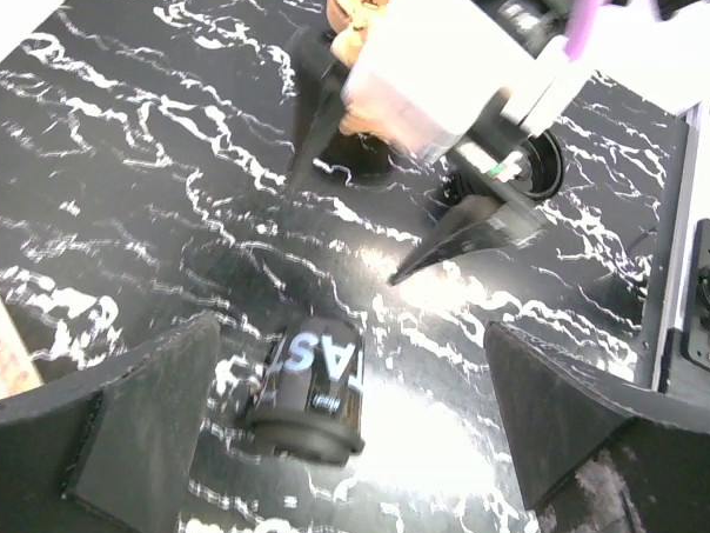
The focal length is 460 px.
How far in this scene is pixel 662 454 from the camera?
0.064 metres

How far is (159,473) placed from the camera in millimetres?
104

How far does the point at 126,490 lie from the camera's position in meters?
0.089

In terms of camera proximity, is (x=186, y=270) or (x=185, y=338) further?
(x=186, y=270)

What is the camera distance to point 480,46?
5.67 inches

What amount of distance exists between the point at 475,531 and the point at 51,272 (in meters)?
0.424

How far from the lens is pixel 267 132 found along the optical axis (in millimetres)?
471

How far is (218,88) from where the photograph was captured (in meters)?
0.473

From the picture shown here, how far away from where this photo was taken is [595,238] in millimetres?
535

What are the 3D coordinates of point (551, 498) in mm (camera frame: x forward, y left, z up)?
(100, -44, -51)

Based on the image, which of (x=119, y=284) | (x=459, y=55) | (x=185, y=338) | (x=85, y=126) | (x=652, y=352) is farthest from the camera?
(x=652, y=352)

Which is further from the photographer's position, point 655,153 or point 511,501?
point 655,153

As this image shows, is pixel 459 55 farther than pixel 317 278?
No

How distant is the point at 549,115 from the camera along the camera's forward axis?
13.5cm

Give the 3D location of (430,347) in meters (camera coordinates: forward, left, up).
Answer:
(0.440, -0.073, -0.078)

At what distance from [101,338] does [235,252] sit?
13.0 cm

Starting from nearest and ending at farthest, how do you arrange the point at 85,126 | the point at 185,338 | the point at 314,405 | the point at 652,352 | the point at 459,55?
the point at 185,338, the point at 459,55, the point at 314,405, the point at 85,126, the point at 652,352

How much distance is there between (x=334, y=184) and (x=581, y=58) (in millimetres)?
355

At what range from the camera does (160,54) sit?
469mm

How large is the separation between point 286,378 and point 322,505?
0.122 m

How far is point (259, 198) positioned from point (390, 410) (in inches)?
9.22

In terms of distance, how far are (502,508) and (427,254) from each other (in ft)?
0.923

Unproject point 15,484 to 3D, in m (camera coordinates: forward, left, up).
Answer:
(0.061, 0.045, -0.029)
